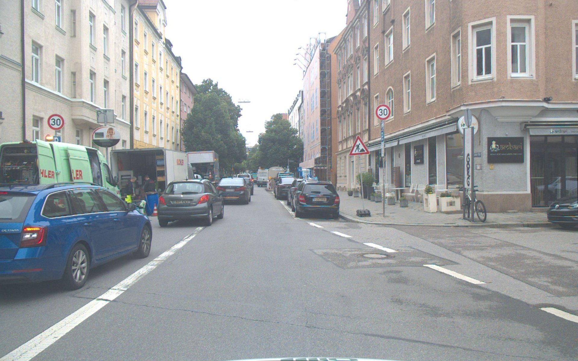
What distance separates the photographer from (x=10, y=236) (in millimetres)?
5761

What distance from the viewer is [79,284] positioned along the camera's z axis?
6709 millimetres

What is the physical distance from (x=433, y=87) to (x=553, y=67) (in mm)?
6369

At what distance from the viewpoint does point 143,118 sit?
47102 millimetres

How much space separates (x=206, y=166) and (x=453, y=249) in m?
39.8

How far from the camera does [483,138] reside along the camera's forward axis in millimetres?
18086

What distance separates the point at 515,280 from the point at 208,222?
33.4 ft

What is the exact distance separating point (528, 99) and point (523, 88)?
40 cm

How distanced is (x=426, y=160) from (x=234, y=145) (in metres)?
43.5

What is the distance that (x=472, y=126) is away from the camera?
715 inches

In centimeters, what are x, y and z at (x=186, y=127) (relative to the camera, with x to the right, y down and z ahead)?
(-1422, -628, 6438)

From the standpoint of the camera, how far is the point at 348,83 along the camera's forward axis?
4445 centimetres

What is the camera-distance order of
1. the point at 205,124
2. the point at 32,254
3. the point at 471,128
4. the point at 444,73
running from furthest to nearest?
the point at 205,124, the point at 444,73, the point at 471,128, the point at 32,254

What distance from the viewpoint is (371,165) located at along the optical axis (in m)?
35.9

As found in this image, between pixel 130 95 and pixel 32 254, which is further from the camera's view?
pixel 130 95

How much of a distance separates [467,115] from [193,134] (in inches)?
2030

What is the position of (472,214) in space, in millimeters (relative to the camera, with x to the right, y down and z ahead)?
(5942, 1150, 16119)

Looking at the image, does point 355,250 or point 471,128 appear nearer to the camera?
point 355,250

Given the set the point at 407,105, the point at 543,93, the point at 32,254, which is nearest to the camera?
the point at 32,254

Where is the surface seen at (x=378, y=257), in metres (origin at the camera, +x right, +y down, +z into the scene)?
(1.62, 1.47, 9.32)

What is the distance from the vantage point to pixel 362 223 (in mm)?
16647

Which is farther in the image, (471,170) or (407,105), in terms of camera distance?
(407,105)

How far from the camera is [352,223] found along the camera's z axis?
16.8 m
